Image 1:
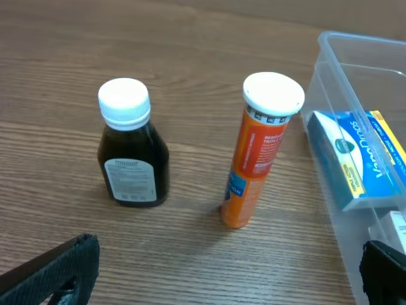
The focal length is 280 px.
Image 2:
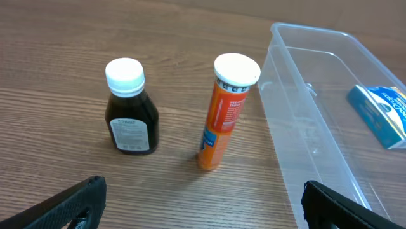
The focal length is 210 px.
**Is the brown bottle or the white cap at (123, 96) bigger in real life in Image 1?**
the brown bottle

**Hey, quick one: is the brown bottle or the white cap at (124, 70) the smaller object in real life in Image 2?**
the white cap

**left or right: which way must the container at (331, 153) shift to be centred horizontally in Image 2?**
left

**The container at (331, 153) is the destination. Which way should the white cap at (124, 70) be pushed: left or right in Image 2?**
right

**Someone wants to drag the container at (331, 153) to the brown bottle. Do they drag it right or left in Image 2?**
left

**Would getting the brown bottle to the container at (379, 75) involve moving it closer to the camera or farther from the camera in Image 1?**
farther

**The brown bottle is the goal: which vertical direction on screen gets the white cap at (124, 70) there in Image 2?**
down

